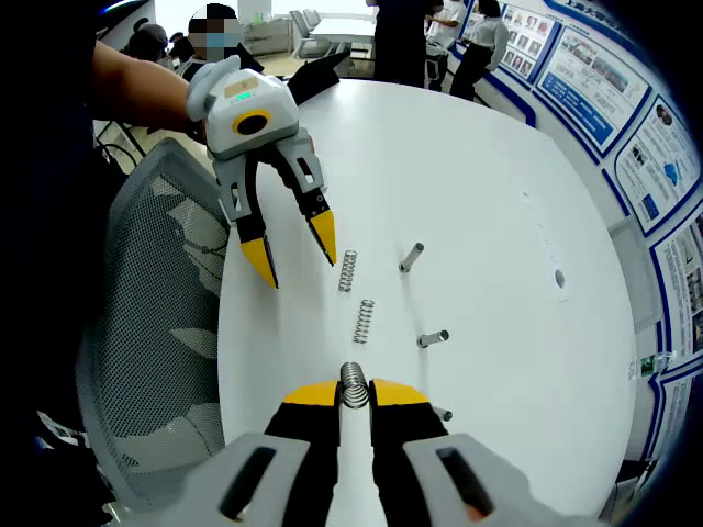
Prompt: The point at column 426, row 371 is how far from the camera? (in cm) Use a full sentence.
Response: The distance from the camera to the point at column 426, row 371 is 25.3 centimetres.

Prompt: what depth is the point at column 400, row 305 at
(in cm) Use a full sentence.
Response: The point at column 400, row 305 is at a depth of 28.2 centimetres.

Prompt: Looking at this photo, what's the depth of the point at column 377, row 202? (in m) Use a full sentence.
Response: From where the picture was taken, the point at column 377, row 202 is about 0.340 metres away.

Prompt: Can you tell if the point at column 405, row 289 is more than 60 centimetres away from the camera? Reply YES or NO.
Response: NO

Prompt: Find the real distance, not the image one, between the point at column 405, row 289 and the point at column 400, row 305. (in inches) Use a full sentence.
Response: The segment joining the point at column 405, row 289 and the point at column 400, row 305 has a length of 0.9 inches.

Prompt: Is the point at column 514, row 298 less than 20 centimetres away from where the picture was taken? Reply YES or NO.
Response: NO

